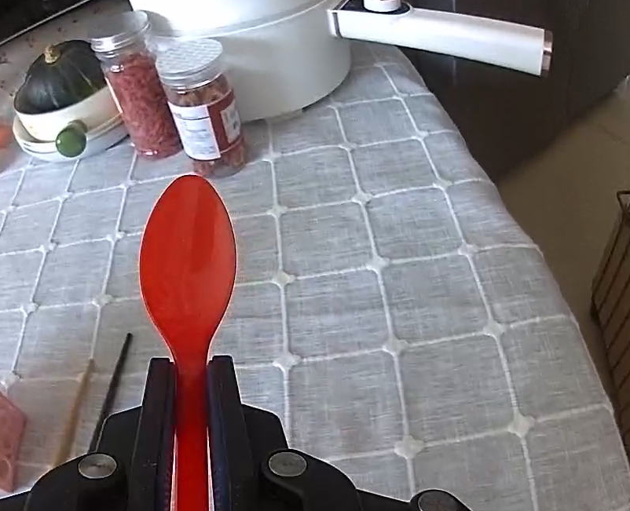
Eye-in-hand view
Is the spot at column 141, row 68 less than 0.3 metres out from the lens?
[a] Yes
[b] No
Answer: b
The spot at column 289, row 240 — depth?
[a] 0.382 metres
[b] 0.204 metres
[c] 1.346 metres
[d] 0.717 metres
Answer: a
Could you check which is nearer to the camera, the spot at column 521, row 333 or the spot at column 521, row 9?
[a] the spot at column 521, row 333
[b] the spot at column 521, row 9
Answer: a
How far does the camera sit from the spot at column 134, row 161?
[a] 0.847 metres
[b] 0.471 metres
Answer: b
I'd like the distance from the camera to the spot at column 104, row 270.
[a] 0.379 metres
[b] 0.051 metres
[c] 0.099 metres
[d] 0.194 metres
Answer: a
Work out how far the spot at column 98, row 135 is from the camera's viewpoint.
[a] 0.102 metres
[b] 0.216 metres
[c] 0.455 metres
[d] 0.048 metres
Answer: c
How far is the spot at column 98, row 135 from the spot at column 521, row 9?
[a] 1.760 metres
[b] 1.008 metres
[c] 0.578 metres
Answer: c
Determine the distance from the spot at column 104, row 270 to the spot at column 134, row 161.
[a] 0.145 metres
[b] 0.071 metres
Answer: a
